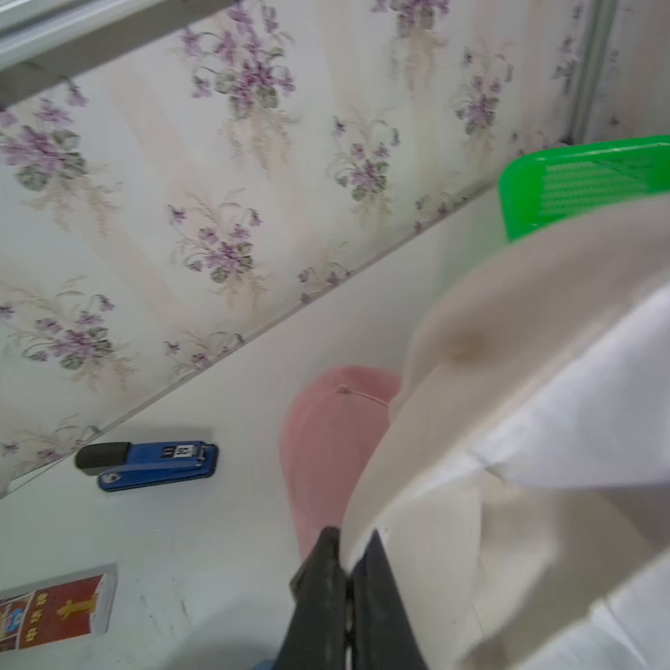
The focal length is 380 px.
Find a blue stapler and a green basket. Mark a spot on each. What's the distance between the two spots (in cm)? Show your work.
Blue stapler: at (126, 464), depth ≈ 42.9 cm
Green basket: at (558, 182), depth ≈ 53.3 cm
Difference across the image ≈ 64.5 cm
Depth difference = 53.3 - 42.9 = 10.4 cm
Straight-line distance = √(difference across the image² + depth difference²) = √(64.5² + 10.4²) = 65.3 cm
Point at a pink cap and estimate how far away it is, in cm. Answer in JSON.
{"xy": [338, 415], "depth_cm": 33.7}
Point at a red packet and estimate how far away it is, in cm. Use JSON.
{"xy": [52, 610], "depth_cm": 38.4}
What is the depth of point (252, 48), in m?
0.40
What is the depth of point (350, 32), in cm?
44.4
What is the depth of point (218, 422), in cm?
49.3
